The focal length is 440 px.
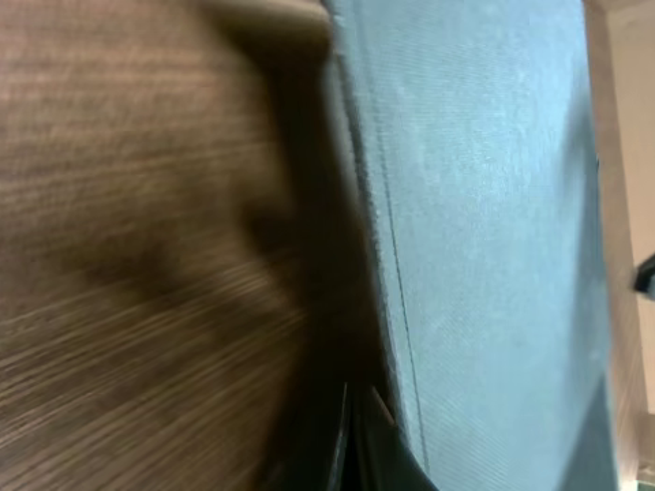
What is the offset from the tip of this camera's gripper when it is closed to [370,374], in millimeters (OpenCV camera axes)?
(16, 27, 113)

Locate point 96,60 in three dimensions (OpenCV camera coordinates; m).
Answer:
(-0.066, -0.053, 0.130)

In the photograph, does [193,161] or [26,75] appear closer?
[26,75]

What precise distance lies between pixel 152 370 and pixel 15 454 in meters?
0.036

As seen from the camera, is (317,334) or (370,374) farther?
(370,374)

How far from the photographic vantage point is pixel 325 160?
7.68 inches

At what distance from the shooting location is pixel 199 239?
149mm

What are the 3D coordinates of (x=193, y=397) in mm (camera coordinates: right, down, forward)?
(-43, 49, 144)

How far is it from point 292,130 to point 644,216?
81.2 cm

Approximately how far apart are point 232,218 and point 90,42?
6.6cm

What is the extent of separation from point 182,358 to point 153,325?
0.015 m

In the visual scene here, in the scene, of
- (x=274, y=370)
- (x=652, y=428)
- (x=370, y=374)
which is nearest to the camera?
(x=274, y=370)

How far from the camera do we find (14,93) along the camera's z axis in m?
0.115

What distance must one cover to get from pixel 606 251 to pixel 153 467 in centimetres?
66.6

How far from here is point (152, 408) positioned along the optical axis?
135mm

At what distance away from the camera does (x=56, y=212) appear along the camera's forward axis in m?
0.120

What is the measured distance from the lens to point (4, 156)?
4.46 inches

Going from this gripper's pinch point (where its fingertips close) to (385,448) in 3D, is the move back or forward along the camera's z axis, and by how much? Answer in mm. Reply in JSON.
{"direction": "back", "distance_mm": 30}

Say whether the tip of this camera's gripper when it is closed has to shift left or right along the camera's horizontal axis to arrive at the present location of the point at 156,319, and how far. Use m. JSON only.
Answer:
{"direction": "left", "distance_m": 0.057}

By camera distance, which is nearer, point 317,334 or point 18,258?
point 18,258

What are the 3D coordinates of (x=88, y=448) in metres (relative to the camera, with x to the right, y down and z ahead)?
(-0.064, 0.055, 0.122)

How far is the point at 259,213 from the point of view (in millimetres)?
167

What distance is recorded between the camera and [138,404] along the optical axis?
0.433ft

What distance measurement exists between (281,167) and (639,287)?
182mm

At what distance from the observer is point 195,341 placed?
146mm

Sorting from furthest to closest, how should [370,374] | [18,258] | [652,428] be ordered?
1. [652,428]
2. [370,374]
3. [18,258]

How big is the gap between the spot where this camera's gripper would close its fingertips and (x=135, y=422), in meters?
0.073
